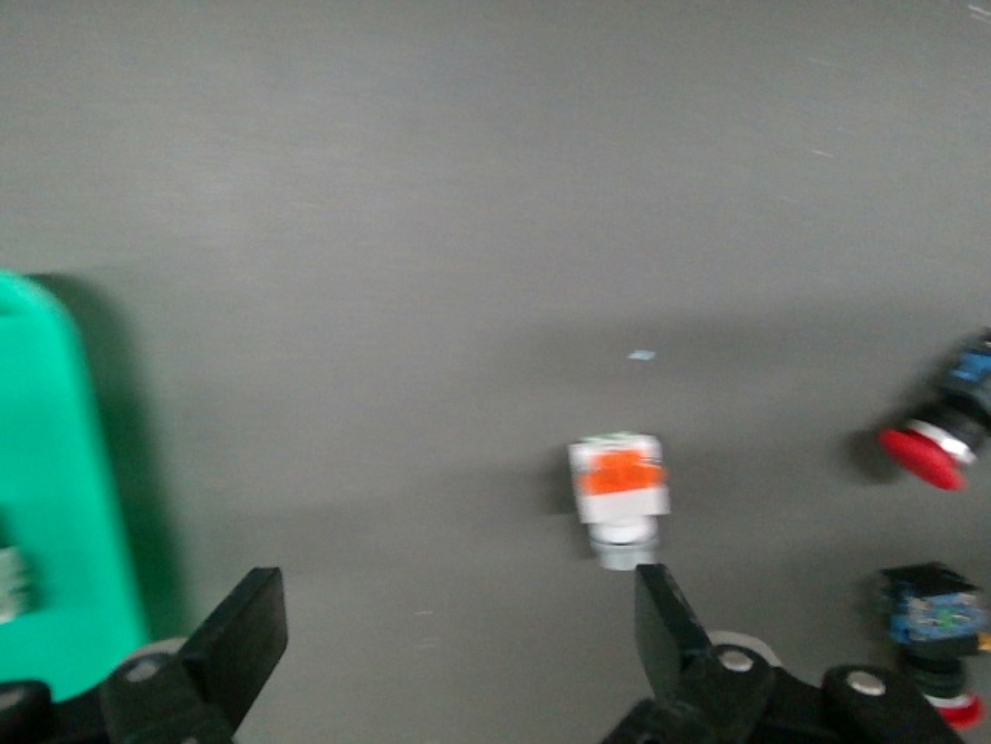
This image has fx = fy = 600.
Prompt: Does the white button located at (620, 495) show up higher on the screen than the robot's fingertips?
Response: Yes.

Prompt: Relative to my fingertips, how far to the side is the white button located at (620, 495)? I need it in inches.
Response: From here, 2.7 inches to the right.

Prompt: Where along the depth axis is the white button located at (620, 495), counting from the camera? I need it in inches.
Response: It's 11.3 inches away.

